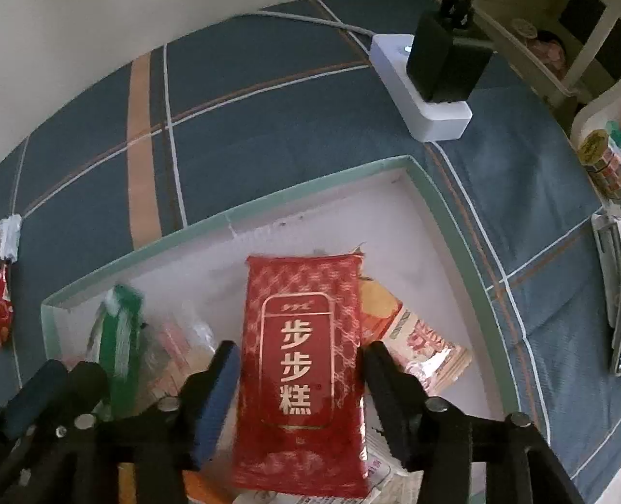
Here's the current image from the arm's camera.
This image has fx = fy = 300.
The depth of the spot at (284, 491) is 3.5 in.
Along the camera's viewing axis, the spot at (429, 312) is 6.7 in out.
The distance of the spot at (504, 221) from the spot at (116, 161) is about 12.6 in.
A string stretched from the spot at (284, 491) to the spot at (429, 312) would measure 5.1 in.
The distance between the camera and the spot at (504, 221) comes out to 7.3 in.
